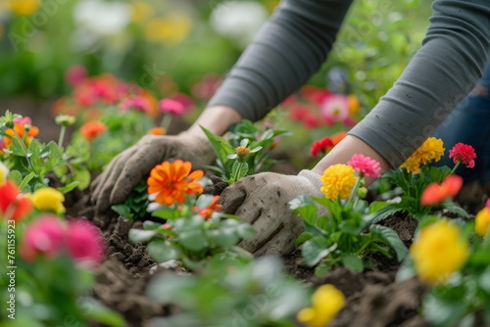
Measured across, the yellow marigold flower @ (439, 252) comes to 0.06 m.
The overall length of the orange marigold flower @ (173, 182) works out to 0.07 m.
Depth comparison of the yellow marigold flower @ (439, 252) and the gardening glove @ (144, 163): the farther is the gardening glove.
